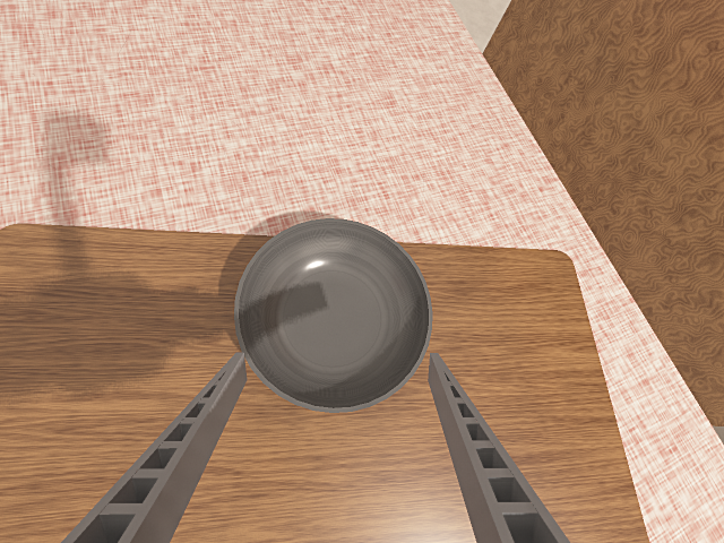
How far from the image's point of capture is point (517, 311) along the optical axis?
0.321 metres

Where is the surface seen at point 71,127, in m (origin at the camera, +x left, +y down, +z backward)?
(0.257, -0.128, -0.306)

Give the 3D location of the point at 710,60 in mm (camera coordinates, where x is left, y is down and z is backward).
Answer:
(-410, -247, -406)

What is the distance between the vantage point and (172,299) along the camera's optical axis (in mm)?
268

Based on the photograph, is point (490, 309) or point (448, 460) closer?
point (448, 460)

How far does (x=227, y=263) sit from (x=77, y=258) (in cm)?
11.0

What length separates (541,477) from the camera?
0.272 m

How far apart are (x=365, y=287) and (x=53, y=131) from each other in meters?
0.305

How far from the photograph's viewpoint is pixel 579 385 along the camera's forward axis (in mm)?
306

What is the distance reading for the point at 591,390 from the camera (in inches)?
12.05

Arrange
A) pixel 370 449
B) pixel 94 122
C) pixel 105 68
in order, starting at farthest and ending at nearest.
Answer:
pixel 105 68 > pixel 94 122 > pixel 370 449

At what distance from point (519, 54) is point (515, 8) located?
0.250 feet

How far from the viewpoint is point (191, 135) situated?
1.070 ft

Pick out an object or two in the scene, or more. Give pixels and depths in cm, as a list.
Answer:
- bowl (333, 316): 28.3 cm

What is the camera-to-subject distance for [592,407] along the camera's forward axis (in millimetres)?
301

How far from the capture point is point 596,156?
0.559 metres

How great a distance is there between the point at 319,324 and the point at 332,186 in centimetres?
13.8

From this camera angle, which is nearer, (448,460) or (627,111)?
(448,460)
